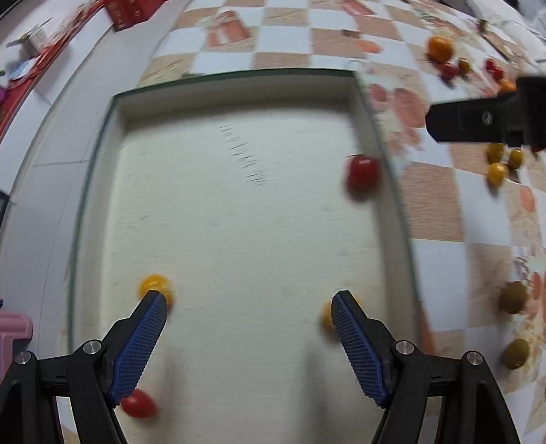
Estimate depth: the red tomato @ (138, 403).
(A) 1134 mm
(B) 119 mm
(C) 535 mm
(D) 252 mm
B

what depth is the shallow cream tray @ (237, 102) at
(A) 210 mm
(B) 135 mm
A

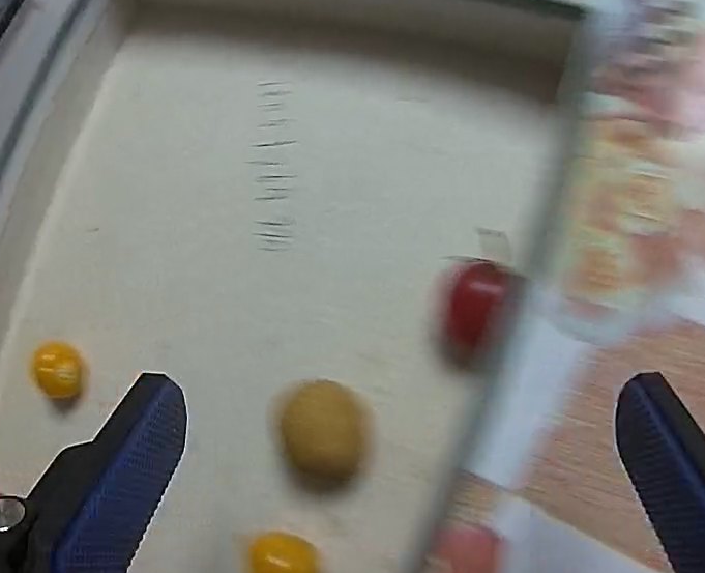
Estimate depth: the tan fruit @ (319, 430).
(A) 86 mm
(B) 168 mm
B

what depth is the spot at pixel (606, 532) at
(A) 266 mm
(B) 157 mm
B

